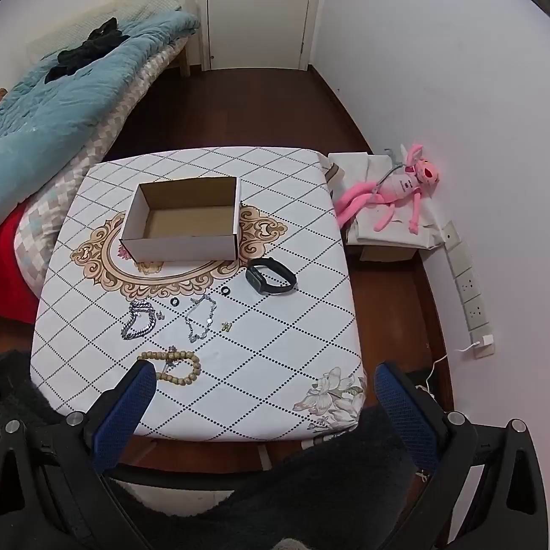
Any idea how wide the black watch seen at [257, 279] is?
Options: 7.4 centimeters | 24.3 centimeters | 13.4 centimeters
7.4 centimeters
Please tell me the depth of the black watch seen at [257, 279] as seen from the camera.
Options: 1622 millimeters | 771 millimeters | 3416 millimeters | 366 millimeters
366 millimeters
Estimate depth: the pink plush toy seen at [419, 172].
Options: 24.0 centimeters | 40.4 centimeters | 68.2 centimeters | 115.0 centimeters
68.2 centimeters
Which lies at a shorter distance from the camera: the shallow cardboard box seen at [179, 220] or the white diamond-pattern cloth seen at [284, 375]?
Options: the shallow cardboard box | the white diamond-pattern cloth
the white diamond-pattern cloth
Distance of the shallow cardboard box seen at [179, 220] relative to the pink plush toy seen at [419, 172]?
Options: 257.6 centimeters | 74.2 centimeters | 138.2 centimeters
74.2 centimeters
